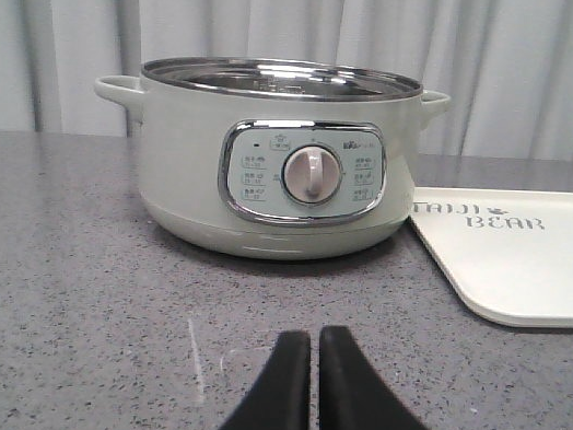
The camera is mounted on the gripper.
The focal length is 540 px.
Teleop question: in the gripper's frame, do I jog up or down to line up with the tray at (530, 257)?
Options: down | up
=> down
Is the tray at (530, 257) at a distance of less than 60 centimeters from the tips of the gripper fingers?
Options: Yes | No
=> Yes
